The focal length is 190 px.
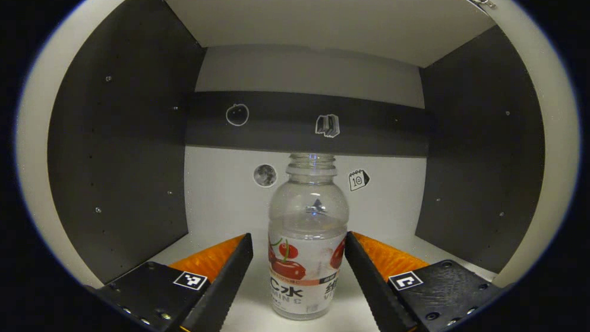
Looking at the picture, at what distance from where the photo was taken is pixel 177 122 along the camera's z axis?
0.878ft

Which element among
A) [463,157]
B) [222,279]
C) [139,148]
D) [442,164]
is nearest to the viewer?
[222,279]

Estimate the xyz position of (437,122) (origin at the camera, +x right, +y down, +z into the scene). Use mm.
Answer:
(276, -88, 283)

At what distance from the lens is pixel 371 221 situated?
13.14 inches

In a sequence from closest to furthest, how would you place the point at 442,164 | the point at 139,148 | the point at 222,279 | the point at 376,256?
the point at 222,279 → the point at 376,256 → the point at 139,148 → the point at 442,164

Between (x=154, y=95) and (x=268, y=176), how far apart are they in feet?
0.753

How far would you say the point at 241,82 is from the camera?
0.294m

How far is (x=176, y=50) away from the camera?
0.656ft

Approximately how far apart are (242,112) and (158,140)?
0.148m

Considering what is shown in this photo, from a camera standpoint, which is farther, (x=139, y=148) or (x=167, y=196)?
(x=167, y=196)

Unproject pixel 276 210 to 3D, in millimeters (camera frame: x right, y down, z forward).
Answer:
(-13, 35, 126)

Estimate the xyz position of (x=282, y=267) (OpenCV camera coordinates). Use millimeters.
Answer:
(-9, 83, 119)

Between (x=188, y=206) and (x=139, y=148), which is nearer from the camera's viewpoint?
(x=139, y=148)

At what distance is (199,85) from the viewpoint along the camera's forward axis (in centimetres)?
29.3

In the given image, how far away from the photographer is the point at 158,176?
22.9cm

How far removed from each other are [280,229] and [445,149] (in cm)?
32.7

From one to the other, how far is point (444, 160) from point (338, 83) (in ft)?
0.837

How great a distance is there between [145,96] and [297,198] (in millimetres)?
232

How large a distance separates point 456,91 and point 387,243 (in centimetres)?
35.5

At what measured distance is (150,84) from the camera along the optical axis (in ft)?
0.567

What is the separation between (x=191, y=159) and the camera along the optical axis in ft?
0.995

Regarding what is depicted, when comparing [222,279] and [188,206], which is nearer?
[222,279]

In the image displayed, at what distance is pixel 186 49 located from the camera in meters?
0.223
